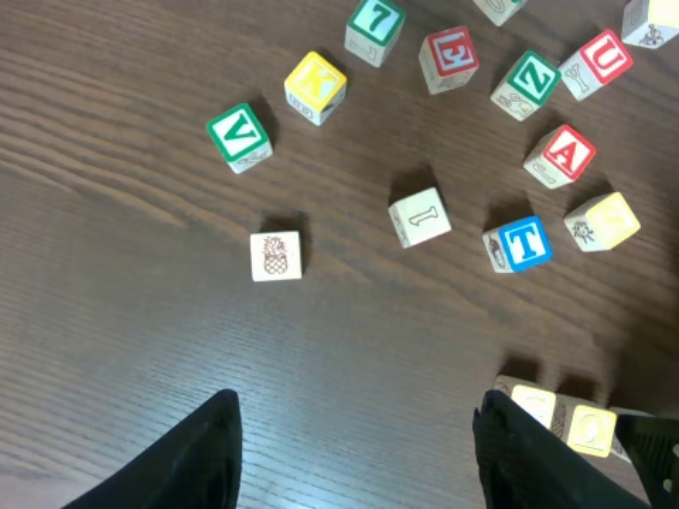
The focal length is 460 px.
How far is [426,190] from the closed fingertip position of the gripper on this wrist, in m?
0.223

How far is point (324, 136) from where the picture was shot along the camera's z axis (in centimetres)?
32.7

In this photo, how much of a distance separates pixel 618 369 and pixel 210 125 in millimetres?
334

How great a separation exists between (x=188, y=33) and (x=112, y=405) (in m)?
0.262

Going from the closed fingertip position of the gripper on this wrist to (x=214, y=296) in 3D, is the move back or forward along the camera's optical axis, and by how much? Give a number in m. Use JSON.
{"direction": "forward", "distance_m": 0.223}

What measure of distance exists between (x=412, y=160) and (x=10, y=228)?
0.913ft

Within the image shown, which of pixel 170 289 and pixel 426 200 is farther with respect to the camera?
pixel 170 289

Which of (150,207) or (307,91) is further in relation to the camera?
(150,207)

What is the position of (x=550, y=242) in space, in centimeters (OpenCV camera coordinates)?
(15.5, -0.9, 33.0)

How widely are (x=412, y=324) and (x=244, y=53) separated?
0.742 ft

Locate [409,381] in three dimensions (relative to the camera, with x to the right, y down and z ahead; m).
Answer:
(0.049, 0.089, 0.321)

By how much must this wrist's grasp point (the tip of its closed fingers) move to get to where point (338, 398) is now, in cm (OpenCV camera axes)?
(-0.3, 6.6, 22.3)

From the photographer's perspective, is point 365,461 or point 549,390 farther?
point 365,461

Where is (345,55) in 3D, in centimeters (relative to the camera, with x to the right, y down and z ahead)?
(0.5, -14.3, 33.1)

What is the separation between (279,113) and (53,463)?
280 mm

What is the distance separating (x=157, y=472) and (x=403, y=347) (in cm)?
27.1

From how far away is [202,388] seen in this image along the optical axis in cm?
31.5

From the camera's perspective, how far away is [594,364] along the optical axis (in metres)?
0.328

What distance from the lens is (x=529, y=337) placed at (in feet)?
1.071

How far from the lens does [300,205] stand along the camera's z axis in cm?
32.3

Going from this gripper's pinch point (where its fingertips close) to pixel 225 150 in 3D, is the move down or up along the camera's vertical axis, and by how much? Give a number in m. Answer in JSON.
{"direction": "up", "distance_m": 0.100}

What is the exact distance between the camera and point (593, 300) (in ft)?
1.082

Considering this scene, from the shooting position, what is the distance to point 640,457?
0.929 feet

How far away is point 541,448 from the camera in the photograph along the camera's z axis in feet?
0.221

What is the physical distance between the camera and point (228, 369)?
1.037 feet
